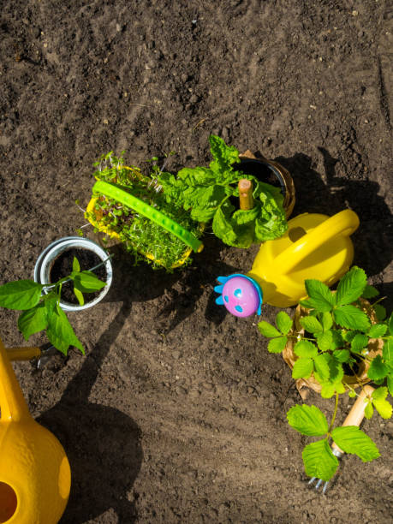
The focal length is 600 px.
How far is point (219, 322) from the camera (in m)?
1.027
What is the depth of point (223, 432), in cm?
102.7
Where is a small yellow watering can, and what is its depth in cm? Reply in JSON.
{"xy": [293, 263], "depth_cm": 82.0}
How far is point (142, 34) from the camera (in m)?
1.045
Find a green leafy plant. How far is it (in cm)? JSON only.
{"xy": [219, 195], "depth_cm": 82.0}
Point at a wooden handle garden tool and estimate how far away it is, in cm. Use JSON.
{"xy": [348, 421], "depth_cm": 97.1}
